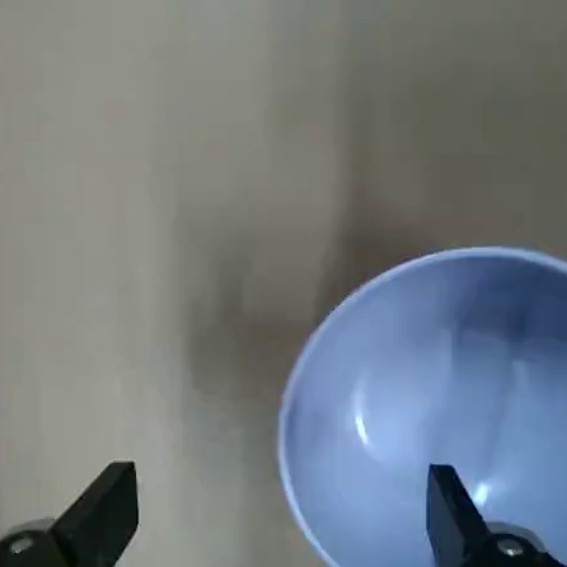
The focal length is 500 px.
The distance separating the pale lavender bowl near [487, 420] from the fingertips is 10.6 cm.
